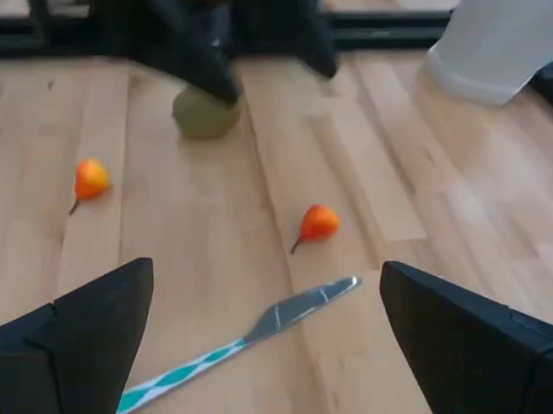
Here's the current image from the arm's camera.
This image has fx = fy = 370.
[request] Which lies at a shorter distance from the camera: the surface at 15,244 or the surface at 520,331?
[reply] The surface at 520,331
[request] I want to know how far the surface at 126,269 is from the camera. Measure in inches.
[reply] Approximately 3.6 inches
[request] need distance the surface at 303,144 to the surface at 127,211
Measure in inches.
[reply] Approximately 7.7 inches
